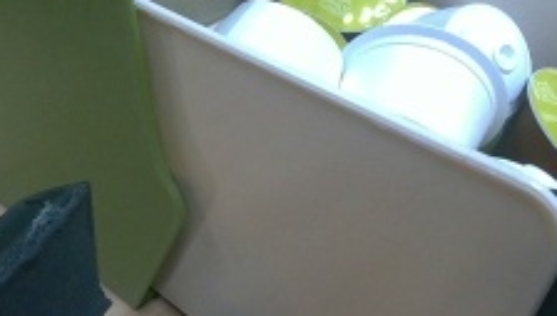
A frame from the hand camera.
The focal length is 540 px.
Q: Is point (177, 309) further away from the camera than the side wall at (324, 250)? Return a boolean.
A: True
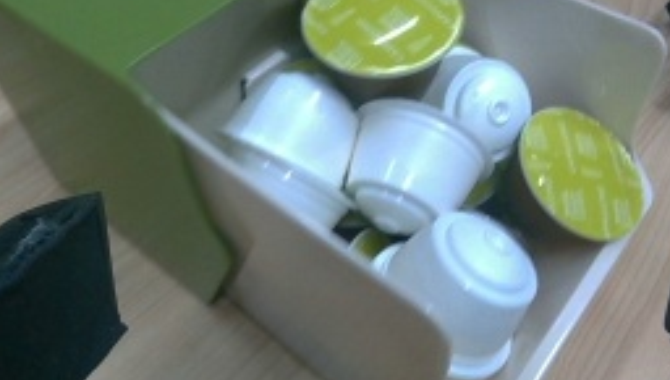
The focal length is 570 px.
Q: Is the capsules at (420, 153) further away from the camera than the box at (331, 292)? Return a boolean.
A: True
